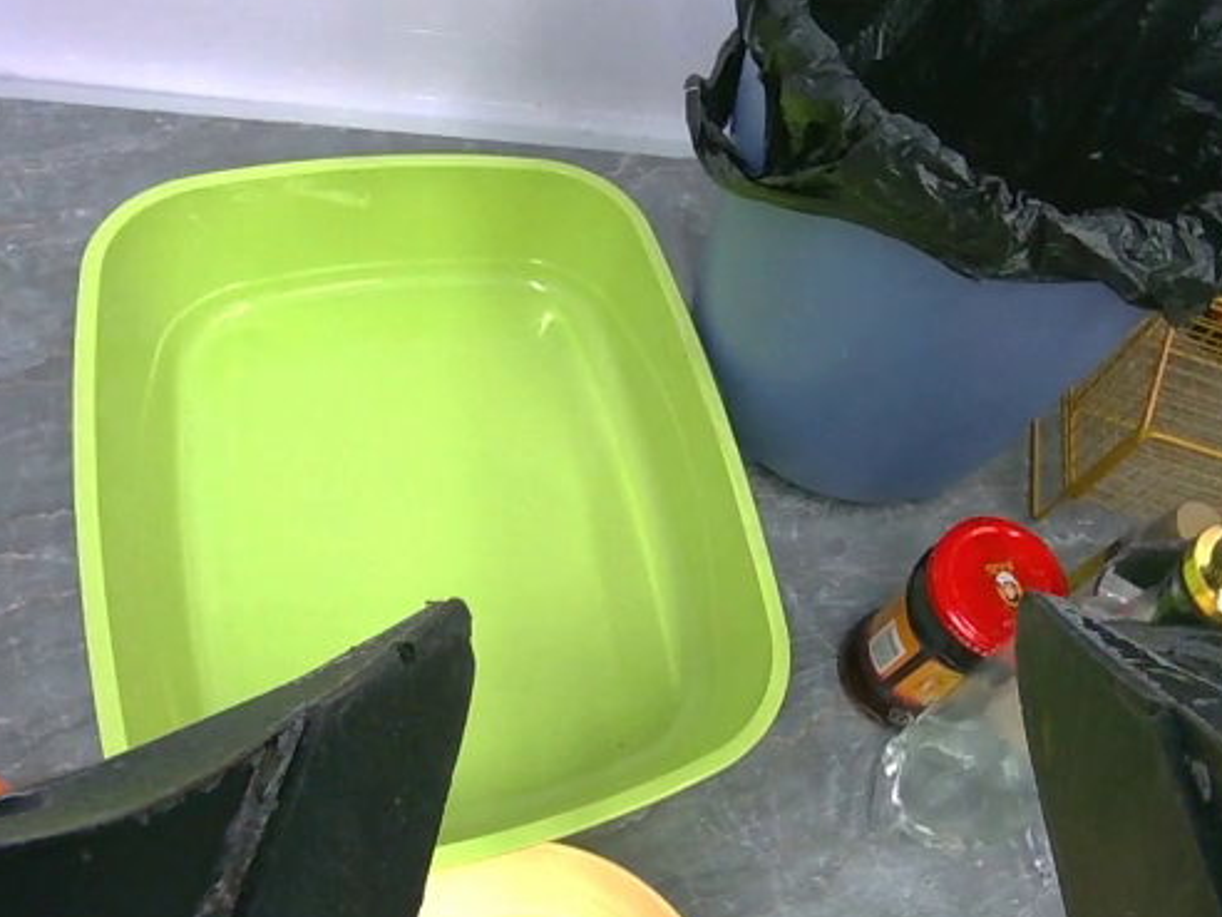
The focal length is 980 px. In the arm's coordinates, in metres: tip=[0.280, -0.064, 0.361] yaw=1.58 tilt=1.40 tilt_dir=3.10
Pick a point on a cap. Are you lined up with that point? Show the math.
Cap: pixel (984, 560)
Going straight down, the gripper lands at: (572, 915)
Offset right in the image ≈ 0.160 m
Offset up in the image ≈ 0.134 m
Image right, in the arm's axes = (cos(yaw), sin(yaw)) = (cos(1.58), sin(1.58)) = (-0.009, 1.000)
Image up, in the arm's axes = (-sin(yaw), cos(yaw)) = (-1.000, -0.009)
Move = offset right · image right + offset up · image up = 0.160 · (-0.009, 1.000) + 0.134 · (-1.000, -0.009) = (-0.135, 0.159) m
Target = tip + move = (0.280, -0.064) + (-0.135, 0.159) = (0.145, 0.095) m
Distance to move = √((-0.135)² + 0.159²) = 0.209 m
Lined up (within 0.02 m)? 0.209 ≥ 0.02, so no
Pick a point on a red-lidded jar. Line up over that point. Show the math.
Red-lidded jar: pixel (915, 647)
Going straight down, the gripper lands at: (572, 915)
Offset right in the image ≈ 0.142 m
Offset up in the image ≈ 0.109 m
Image right, in the arm's axes = (cos(yaw), sin(yaw)) = (cos(1.58), sin(1.58)) = (-0.009, 1.000)
Image up, in the arm's axes = (-sin(yaw), cos(yaw)) = (-1.000, -0.009)
Move = offset right · image right + offset up · image up = 0.142 · (-0.009, 1.000) + 0.109 · (-1.000, -0.009) = (-0.110, 0.141) m
Target = tip + move = (0.280, -0.064) + (-0.110, 0.141) = (0.170, 0.077) m
Distance to move = √((-0.110)² + 0.141²) = 0.179 m
Lined up before moving (within 0.02 m)? 0.179 ≥ 0.02, so no
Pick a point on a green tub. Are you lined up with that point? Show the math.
Green tub: pixel (383, 386)
Going straight down, the gripper lands at: (572, 915)
Offset right in the image ≈ -0.126 m
Offset up in the image ≈ 0.269 m
Image right, in the arm's axes = (cos(yaw), sin(yaw)) = (cos(1.58), sin(1.58)) = (-0.009, 1.000)
Image up, in the arm's axes = (-sin(yaw), cos(yaw)) = (-1.000, -0.009)
Move = offset right · image right + offset up · image up = -0.126 · (-0.009, 1.000) + 0.269 · (-1.000, -0.009) = (-0.268, -0.128) m
Target = tip + move = (0.280, -0.064) + (-0.268, -0.128) = (0.012, -0.192) m
Distance to move = √((-0.268)² + (-0.128)²) = 0.297 m
Lined up (within 0.02 m)? 0.297 ≥ 0.02, so no
